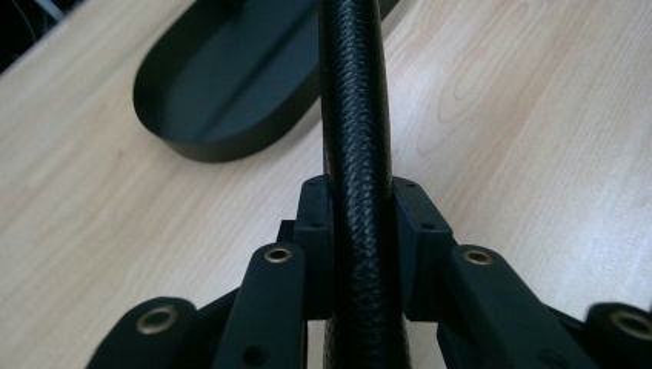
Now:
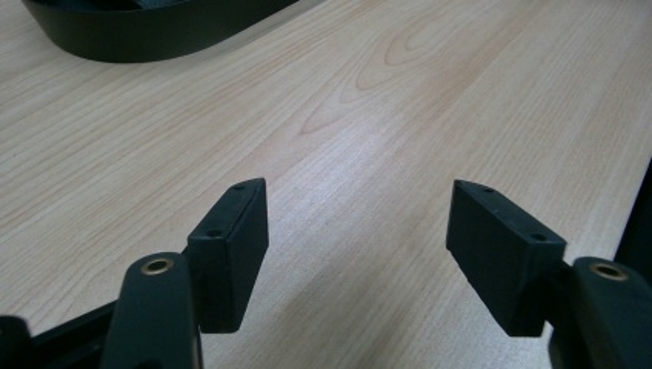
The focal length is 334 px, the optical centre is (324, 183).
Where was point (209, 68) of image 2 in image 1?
[296, 154]
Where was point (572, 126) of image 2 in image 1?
[621, 162]
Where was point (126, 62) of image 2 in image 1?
[233, 160]
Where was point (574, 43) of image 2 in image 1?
[625, 56]
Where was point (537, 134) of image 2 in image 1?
[585, 176]
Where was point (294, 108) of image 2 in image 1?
hidden
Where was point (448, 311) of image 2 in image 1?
hidden
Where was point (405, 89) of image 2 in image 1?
[460, 148]
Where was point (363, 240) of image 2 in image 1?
hidden
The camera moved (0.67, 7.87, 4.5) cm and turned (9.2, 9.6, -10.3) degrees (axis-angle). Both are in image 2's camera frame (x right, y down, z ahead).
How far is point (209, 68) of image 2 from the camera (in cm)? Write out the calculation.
Match in image 1: (296, 154)
Lens distortion: small
With the camera's turn undone = (296, 154) rotated by (-9.2, -9.6, 10.3) degrees = (240, 198)
Shift in y = 198 - 68 = 130 px
Pixels from centre = 198 - 183 = 15 px
Depth = (focal length * move down - pixels from centre * move ahead) / shift = (334 * 7.87 - 15 * 4.5) / 130 = (2628.58 - 67.5) / 130 = 2561.08 / 130 = 19.7 cm
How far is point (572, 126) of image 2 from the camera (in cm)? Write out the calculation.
Match in image 1: (621, 162)
Lens distortion: small
With the camera's turn undone = (621, 162) rotated by (-9.2, -9.6, 10.3) degrees = (531, 258)
Shift in y = 258 - 126 = 132 px
Pixels from centre = 258 - 183 = 75 px
Depth = (focal length * move down - pixels from centre * move ahead) / shift = (334 * 7.87 - 75 * 4.5) / 132 = (2628.58 - 337.5) / 132 = 2291.08 / 132 = 17.4 cm
